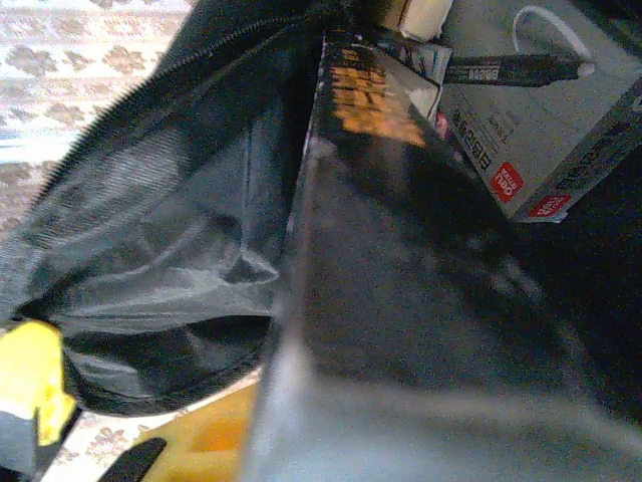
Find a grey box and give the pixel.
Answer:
[541,131]

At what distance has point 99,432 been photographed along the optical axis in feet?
2.286

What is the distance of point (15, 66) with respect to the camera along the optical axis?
0.628 m

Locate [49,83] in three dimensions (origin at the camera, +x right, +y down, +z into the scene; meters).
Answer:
(-0.480, -0.274, 0.678)

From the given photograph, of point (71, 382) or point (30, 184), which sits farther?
point (30, 184)

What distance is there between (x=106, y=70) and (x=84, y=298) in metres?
0.656

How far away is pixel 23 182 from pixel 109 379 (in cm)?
79.3

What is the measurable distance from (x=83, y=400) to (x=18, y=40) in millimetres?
640

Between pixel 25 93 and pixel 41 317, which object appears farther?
pixel 25 93

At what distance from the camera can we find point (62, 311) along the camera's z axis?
17.7 cm

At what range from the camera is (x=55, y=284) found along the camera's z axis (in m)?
0.168

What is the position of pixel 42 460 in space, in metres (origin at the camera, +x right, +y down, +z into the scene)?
(-0.131, 0.102, 0.181)

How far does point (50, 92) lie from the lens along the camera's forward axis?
698 mm

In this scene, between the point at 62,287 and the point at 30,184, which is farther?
the point at 30,184

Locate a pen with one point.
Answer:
[512,68]

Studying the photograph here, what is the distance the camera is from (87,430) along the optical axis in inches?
27.35

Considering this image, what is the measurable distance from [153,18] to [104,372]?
0.593m

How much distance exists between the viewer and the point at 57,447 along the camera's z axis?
192 mm

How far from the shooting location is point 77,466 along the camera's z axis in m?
0.678
